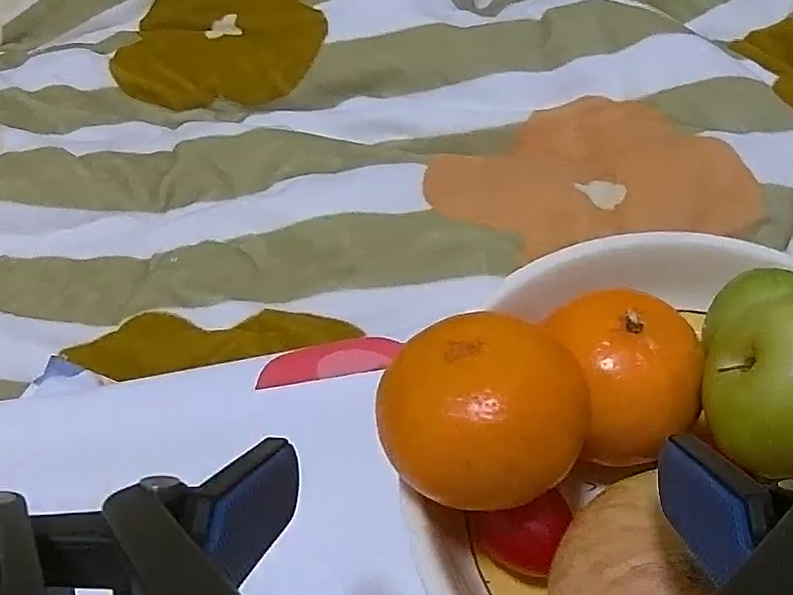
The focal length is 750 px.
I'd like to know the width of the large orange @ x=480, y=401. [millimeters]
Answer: Around 59 mm, I'd say.
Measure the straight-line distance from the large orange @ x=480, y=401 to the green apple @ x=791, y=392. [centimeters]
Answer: Just about 8 cm.
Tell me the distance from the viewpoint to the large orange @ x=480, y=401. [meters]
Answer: The depth is 0.19 m.
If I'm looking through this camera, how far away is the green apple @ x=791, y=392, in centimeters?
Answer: Estimated at 19 cm.
